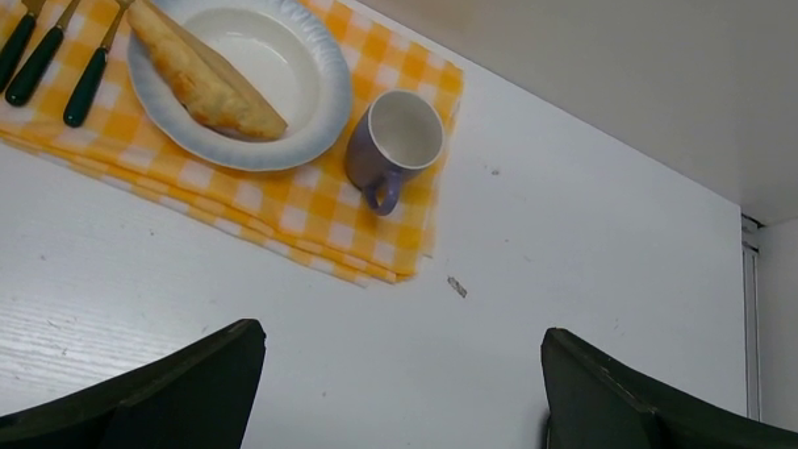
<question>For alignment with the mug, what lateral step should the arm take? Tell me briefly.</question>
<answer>24 mm left, more or less.</answer>
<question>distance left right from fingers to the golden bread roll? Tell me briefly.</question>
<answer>Looks like 180 mm left.</answer>
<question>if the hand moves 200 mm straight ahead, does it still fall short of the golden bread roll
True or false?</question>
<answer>true</answer>
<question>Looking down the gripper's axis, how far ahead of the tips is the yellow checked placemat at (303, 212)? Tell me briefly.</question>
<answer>Still 301 mm.</answer>
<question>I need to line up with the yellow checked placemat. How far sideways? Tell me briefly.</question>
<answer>Roughly 117 mm left for the yellow checked placemat.</answer>
